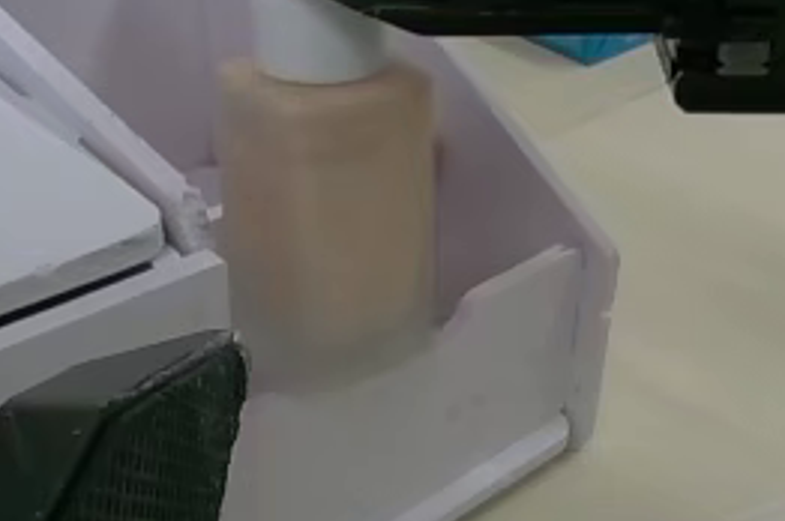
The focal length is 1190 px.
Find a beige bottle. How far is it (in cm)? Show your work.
Location: (322, 130)
Edges: (220, 103), (432, 103)
Size in the image = 432 - 220 = 212 px
Real size ≈ 4.1 cm
Distance = focal length * real size / size in the image = 1190 * 4.1 / 212 = 23.0 cm
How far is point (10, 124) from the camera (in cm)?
21.3
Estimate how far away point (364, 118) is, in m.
0.224
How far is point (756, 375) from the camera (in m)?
0.360
